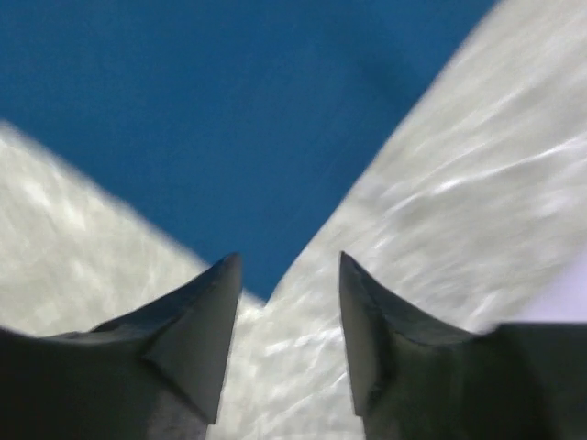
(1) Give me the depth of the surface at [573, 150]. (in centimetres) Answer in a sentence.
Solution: That's 30.1 cm.
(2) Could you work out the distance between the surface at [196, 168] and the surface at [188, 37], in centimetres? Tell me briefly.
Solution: Close to 9.1 cm.
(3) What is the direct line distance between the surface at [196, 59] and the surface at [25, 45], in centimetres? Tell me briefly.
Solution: ~11.0 cm
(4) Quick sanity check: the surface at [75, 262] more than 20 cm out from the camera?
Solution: Yes
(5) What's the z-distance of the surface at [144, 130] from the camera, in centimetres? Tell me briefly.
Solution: 26.2 cm from the camera.
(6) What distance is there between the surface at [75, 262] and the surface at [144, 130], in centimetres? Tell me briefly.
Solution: Around 12.8 cm.
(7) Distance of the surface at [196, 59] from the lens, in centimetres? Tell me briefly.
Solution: Somewhere near 24.7 cm.
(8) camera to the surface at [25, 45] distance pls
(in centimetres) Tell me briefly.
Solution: Somewhere near 23.4 cm.
